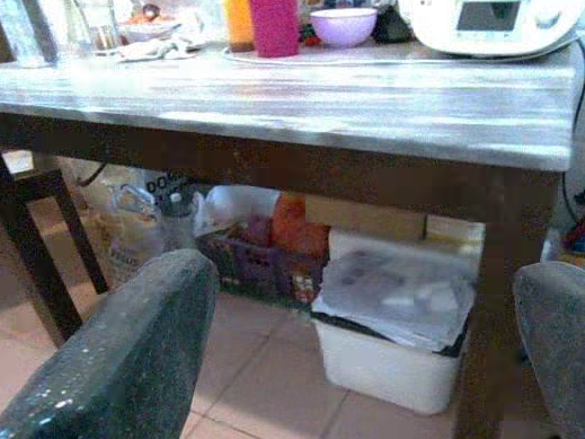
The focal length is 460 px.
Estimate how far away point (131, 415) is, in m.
0.063
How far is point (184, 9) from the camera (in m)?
1.122
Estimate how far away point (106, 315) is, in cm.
6.9
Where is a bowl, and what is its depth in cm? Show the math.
Location: (343, 27)
Edge pixels: (313, 27), (373, 27)
Size in pixels = 373 - 313 = 60 px
Real size: about 11.8 cm
Depth = focal length * real size / size in pixels = 460 * 11.8 / 60 = 90.5 cm
